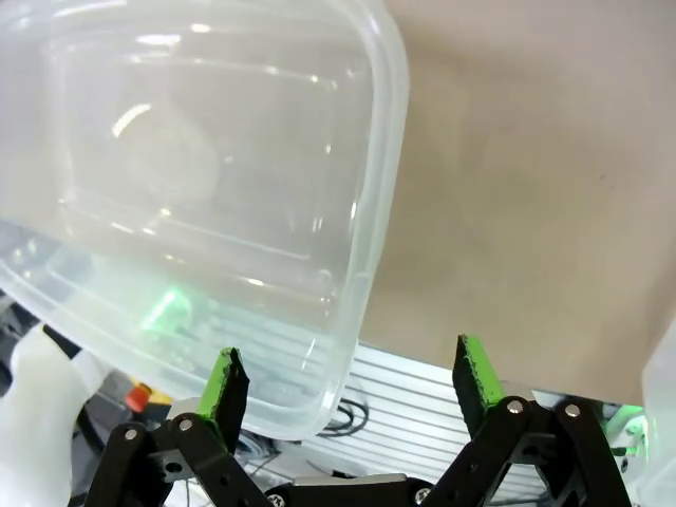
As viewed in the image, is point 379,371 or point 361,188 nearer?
point 361,188

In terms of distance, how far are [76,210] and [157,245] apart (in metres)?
0.108

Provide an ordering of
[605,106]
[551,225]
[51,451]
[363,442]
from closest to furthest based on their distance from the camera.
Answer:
1. [605,106]
2. [551,225]
3. [51,451]
4. [363,442]

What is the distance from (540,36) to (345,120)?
0.110 meters

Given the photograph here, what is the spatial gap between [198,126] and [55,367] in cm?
32.1

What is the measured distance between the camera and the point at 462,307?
231mm

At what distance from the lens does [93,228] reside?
0.304 meters

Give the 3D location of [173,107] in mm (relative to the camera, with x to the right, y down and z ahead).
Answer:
(-106, -99, 219)

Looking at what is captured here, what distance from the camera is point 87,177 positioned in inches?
10.82

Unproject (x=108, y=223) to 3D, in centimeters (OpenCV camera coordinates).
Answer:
(-20.1, -3.3, 29.3)

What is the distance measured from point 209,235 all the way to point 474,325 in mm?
191

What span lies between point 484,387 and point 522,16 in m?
0.162

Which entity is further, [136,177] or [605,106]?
[136,177]

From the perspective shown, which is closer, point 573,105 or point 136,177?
point 573,105

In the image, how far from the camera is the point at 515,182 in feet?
0.599

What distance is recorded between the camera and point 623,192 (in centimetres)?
16.3

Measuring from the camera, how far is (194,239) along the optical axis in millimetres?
269

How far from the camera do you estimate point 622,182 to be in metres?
0.161

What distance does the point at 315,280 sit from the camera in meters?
0.254

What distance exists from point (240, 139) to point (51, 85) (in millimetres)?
206

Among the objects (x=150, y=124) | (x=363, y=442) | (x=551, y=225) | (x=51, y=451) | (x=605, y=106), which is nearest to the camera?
(x=605, y=106)

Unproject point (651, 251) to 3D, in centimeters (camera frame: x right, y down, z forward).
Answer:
(18.3, -0.5, 17.1)

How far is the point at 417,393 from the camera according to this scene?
48.6 cm
